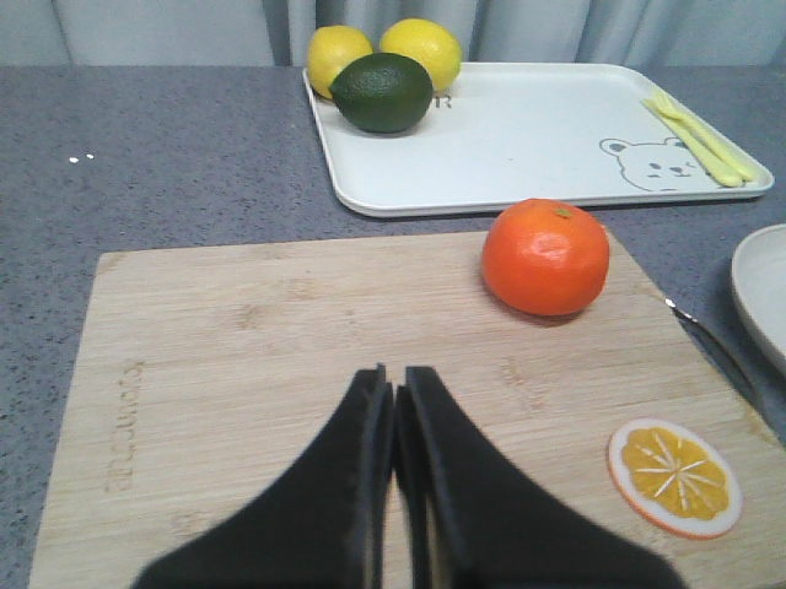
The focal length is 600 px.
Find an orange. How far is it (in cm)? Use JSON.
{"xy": [544, 260], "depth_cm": 31.6}
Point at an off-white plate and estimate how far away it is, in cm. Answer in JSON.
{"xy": [759, 254], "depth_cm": 41.6}
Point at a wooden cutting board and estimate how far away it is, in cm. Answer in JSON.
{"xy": [222, 352], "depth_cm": 29.9}
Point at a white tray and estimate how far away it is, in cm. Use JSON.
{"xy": [563, 131], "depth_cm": 56.1}
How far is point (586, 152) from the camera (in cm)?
53.4
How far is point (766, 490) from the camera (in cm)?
27.4
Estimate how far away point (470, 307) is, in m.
0.34
